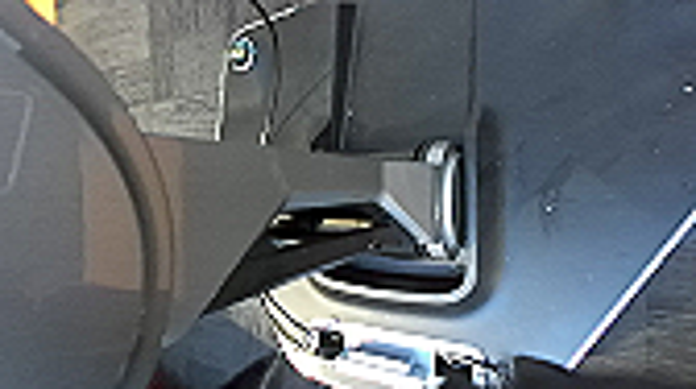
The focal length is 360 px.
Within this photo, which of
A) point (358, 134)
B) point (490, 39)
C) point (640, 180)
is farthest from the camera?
point (358, 134)

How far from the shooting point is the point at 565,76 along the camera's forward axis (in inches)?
15.00

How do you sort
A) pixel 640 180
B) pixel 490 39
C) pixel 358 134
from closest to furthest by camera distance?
1. pixel 640 180
2. pixel 490 39
3. pixel 358 134

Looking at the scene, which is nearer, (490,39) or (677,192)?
(677,192)

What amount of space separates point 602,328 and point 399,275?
0.22 meters

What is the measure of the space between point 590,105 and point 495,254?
18.1 cm

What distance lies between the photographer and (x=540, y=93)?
0.39 metres

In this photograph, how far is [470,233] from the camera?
388 millimetres

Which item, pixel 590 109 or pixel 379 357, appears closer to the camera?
pixel 590 109

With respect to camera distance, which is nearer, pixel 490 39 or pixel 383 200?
pixel 383 200

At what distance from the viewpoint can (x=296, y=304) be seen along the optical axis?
20.47 inches

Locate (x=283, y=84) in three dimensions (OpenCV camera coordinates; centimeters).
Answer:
(-8.6, -17.9, 57.3)

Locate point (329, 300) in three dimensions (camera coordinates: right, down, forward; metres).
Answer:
(-0.012, 0.139, 0.492)

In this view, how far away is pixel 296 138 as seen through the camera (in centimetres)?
55.0

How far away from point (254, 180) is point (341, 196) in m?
0.07

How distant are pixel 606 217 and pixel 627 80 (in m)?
0.14

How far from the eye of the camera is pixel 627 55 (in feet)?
1.17

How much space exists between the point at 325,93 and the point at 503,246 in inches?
12.54

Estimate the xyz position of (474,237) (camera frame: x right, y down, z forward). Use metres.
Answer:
(0.146, 0.043, 0.387)

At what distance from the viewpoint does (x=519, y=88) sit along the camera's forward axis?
40.2cm

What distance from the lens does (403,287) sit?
437 mm

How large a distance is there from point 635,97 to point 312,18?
0.43 m

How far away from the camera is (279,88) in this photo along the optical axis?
57.6cm
